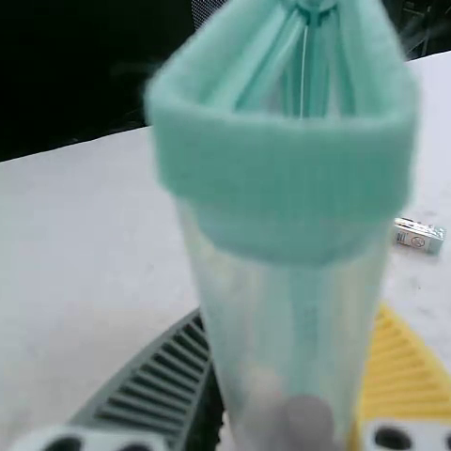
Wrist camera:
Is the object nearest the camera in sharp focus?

No, the nearest object appears noticeably blurred.

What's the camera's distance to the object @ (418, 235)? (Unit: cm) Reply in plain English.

I'd say 31.9 centimeters.

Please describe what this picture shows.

A translucent container with a mint-green ribbed top stands close to the camera between a grey and a yellow ribbed gripper finger, with a small printed box lying on a pale surface behind it.

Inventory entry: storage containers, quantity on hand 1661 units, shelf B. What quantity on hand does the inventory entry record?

1661 units

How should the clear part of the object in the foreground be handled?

Gently, without squeezing hard

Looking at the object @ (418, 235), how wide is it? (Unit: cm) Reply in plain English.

Probably around 2.0 centimeters.

